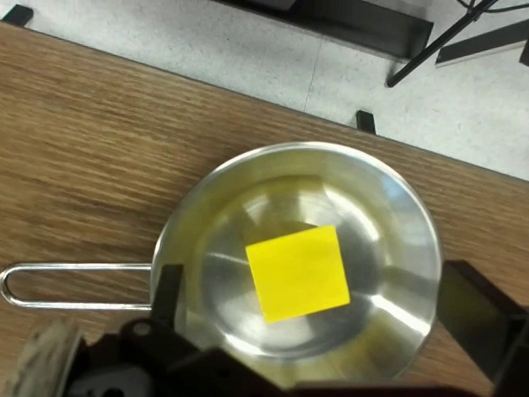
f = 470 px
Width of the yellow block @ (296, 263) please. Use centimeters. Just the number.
4.0
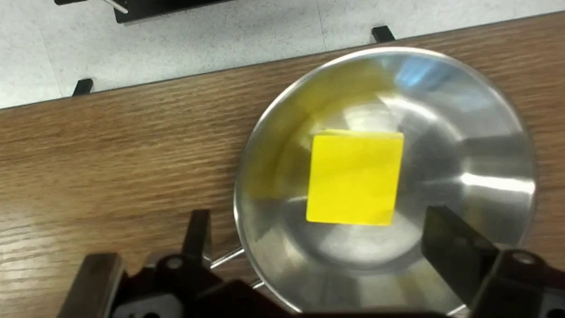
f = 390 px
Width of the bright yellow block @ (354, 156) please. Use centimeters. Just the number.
3.9
